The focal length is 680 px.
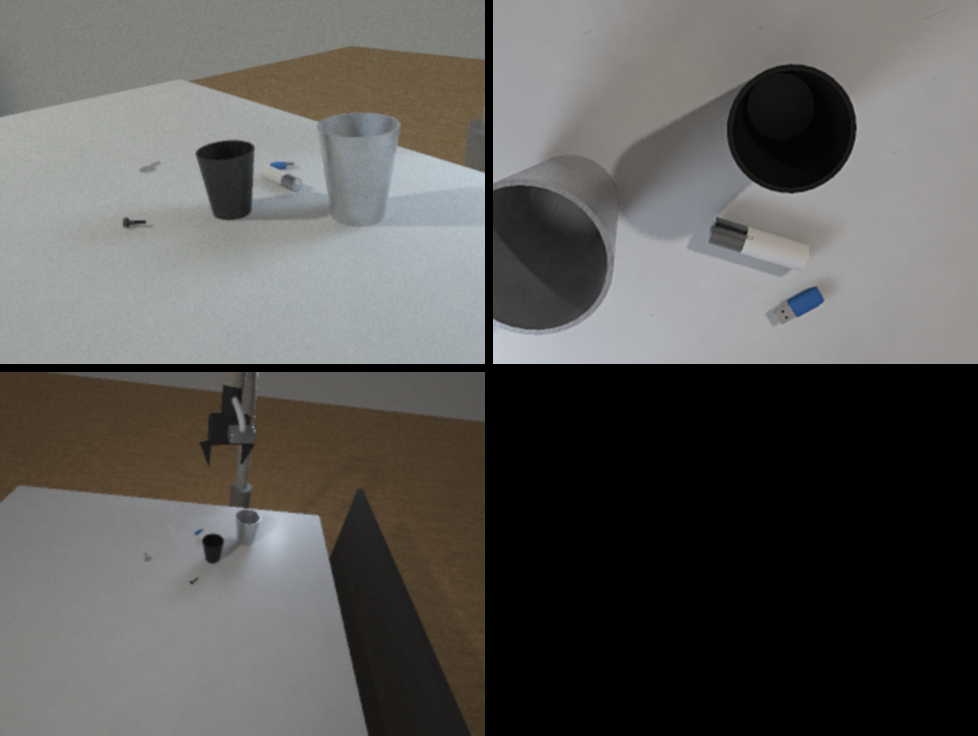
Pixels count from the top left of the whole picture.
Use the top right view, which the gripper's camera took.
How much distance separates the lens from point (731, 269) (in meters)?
0.465

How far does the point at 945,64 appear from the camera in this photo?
1.412ft

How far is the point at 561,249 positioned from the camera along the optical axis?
0.440m

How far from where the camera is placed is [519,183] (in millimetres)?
337

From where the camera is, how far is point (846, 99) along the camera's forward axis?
0.356 meters

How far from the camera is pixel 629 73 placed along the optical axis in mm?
429
